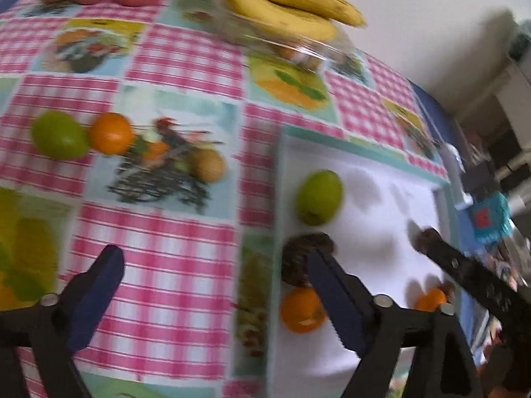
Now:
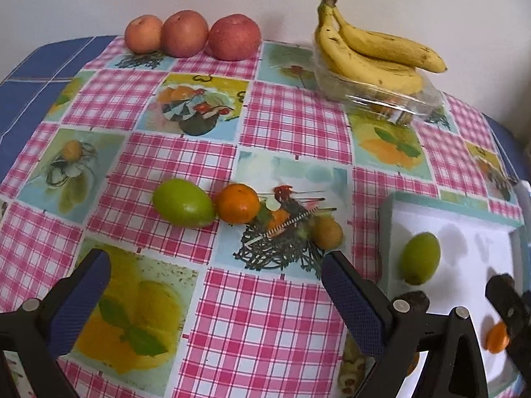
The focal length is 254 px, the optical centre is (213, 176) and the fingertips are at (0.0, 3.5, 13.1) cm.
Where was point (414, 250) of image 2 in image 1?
[312, 187]
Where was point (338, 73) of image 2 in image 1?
[238, 12]
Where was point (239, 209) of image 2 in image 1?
[110, 138]
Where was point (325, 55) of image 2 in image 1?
out of view
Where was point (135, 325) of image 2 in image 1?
[15, 267]
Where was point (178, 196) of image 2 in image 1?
[51, 125]
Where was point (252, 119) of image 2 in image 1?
[142, 56]
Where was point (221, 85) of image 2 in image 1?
[118, 28]
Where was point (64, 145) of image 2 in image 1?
out of view
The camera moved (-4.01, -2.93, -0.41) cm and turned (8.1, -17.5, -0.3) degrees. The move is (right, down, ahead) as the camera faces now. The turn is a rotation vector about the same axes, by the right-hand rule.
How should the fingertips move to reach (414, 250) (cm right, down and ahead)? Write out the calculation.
Match in image 1: (312, 187)
Lens distortion: too large to triangulate
Depth by eye ≈ 15.6 cm
Right of the camera ≈ 16.8 cm
Down from the camera ≈ 6.2 cm
Offset = (right, down, depth) − fingertips = (16.8, 6.2, 15.6) − (0.0, 3.5, 13.1) = (16.8, 2.7, 2.5) cm
Would the fingertips close on that exact spot? no
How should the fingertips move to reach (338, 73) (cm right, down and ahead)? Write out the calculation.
Match in image 1: (238, 12)
Lens distortion: too large to triangulate
Depth by eye ≈ 24.8 cm
Right of the camera ≈ 14.3 cm
Down from the camera ≈ -11.8 cm
Offset = (right, down, depth) − fingertips = (14.3, -11.8, 24.8) − (0.0, 3.5, 13.1) = (14.3, -15.3, 11.7) cm
Would the fingertips close on that exact spot? no
